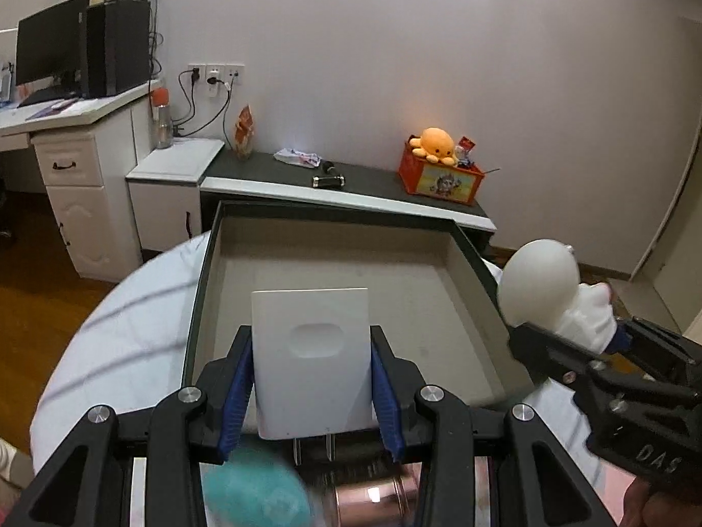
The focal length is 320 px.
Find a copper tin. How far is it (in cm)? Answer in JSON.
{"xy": [370, 500], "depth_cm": 13.7}
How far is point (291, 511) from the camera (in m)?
0.137
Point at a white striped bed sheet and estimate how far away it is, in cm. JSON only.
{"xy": [121, 326], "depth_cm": 24.5}
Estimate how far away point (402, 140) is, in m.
1.313
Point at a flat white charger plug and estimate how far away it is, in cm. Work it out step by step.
Pixel: (312, 357)
Opposite edges: (253, 365), (370, 361)
Apparent size = sqrt((370 - 253)^2 + (365 - 361)^2) = 117 px
Physical size: about 4.0 cm
Distance = focal length * physical size / apparent size = 320 * 4.0 / 117 = 10.9 cm
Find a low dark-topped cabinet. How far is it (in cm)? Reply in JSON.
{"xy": [365, 178], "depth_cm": 127.9}
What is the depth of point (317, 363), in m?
0.103
